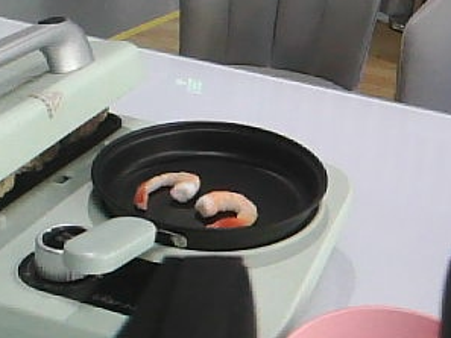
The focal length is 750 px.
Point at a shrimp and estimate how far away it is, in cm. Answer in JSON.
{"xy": [219, 200], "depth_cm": 51.7}
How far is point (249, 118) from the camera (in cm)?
81.9
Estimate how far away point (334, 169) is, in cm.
59.7
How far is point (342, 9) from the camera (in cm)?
176.8
